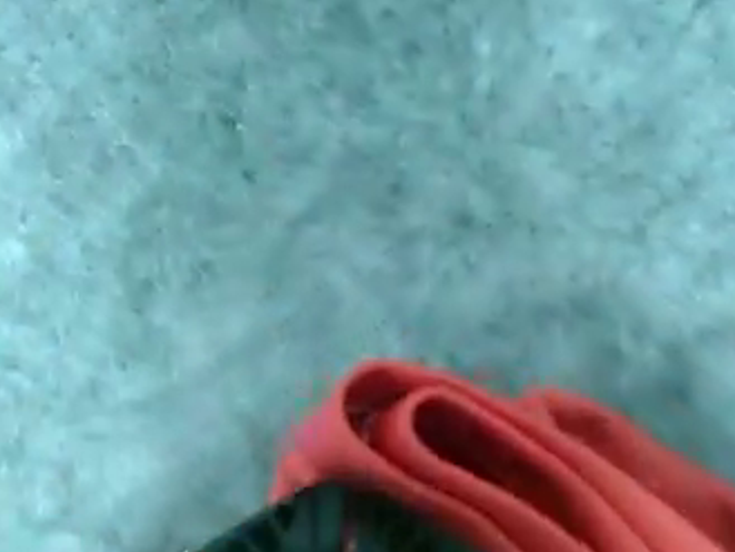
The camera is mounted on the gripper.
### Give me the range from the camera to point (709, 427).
14.9cm

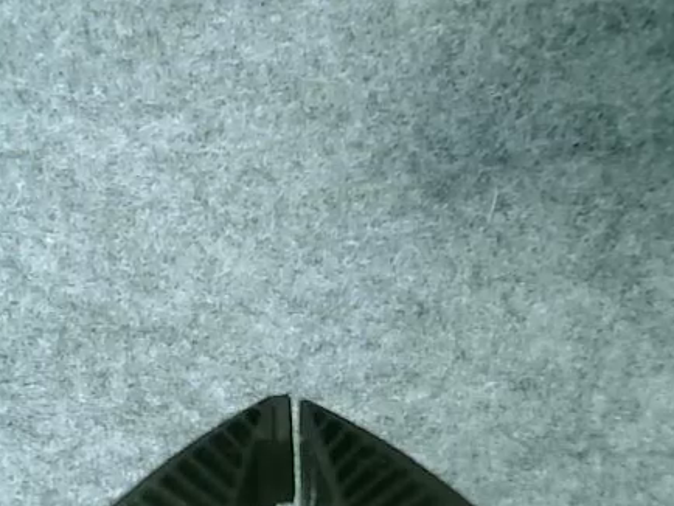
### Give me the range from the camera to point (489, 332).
18.6cm

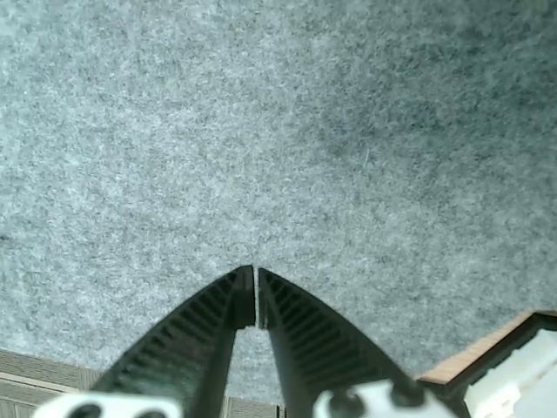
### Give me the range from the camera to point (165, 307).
21.7cm

